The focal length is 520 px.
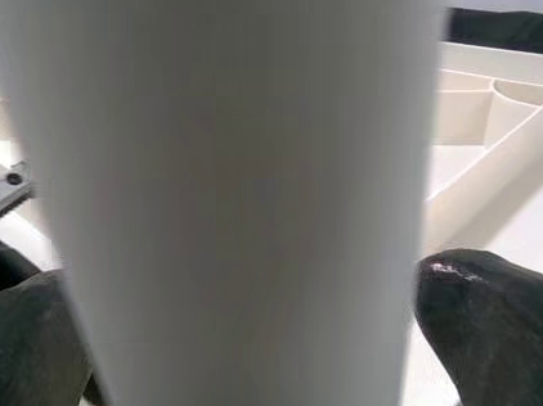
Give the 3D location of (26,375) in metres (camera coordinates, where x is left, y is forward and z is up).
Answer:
(0.031, 0.061, -0.022)

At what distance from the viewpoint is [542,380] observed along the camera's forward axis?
0.067 metres

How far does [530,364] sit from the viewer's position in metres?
0.069

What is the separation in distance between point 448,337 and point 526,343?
16 mm

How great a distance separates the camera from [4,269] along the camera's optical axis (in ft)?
0.534

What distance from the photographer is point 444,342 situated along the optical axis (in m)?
0.087

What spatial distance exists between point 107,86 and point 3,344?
1.42 inches

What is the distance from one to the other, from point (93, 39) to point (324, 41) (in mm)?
24

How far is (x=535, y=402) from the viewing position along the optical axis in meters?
0.067

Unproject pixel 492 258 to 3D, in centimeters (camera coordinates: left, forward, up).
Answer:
(-3.6, 8.8, -0.9)

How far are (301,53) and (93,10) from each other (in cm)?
2.2

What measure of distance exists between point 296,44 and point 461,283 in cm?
4.9

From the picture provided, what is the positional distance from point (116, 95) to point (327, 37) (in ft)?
0.076

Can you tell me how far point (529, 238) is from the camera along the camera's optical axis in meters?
0.216

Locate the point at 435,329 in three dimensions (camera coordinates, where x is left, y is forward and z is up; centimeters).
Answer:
(-2.7, 8.9, -2.1)

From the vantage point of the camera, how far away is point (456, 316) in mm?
81

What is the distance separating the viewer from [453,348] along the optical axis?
8.5 centimetres

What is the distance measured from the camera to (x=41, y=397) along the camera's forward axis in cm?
6.1
